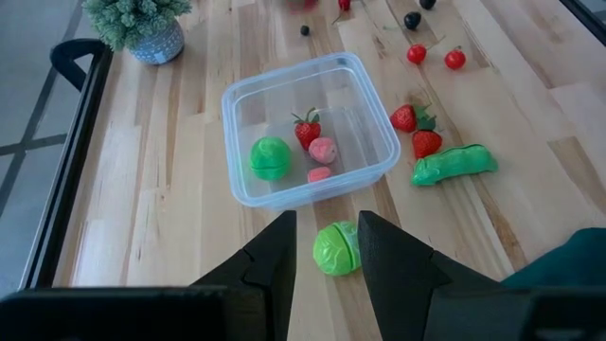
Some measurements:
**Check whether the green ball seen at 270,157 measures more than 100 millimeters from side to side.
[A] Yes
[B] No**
B

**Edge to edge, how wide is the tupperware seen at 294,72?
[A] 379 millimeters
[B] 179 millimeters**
B

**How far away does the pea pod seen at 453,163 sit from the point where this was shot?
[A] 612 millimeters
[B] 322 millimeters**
B

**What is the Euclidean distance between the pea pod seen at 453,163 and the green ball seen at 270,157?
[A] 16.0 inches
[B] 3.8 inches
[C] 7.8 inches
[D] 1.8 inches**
C

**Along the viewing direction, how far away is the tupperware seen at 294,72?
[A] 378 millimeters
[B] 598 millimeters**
A

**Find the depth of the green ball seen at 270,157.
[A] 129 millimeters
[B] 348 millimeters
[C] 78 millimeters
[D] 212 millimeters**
B

